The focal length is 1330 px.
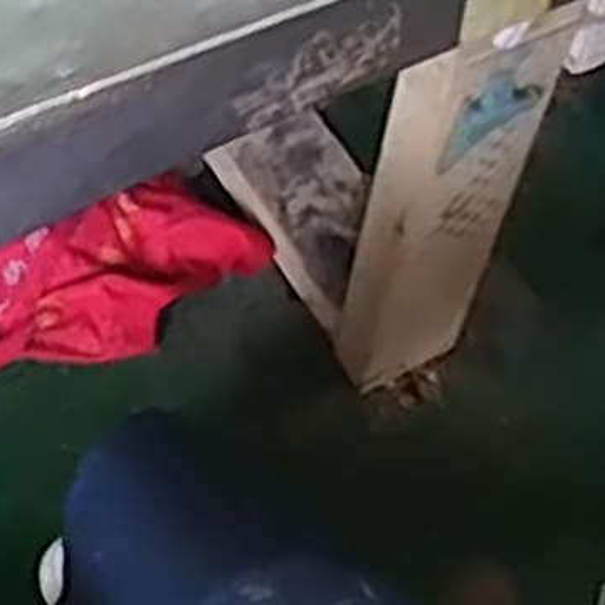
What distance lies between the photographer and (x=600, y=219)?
49.45 inches

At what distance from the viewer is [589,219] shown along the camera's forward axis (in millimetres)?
1259

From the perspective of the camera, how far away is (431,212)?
930mm

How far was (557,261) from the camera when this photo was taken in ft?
4.164

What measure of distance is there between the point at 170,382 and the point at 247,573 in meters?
0.572

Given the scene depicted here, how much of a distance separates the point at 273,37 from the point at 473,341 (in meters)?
0.783

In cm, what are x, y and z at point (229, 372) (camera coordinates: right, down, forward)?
(-6.3, 5.9, 114.0)

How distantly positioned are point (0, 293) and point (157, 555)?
24.69 inches

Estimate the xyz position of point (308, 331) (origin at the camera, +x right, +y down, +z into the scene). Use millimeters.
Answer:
(4, 25, 1166)

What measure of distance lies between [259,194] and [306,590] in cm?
65.1

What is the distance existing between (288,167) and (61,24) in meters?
0.733

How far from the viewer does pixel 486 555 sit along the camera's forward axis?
3.612 feet

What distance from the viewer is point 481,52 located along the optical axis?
790 mm

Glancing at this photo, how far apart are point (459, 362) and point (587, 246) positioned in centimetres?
17.6

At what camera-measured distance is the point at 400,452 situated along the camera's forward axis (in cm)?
113.8

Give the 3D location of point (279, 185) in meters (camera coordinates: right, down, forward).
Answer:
(-0.020, -0.103, 1.172)

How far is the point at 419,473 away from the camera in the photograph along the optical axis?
1.130 metres

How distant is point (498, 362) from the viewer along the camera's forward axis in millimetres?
1247
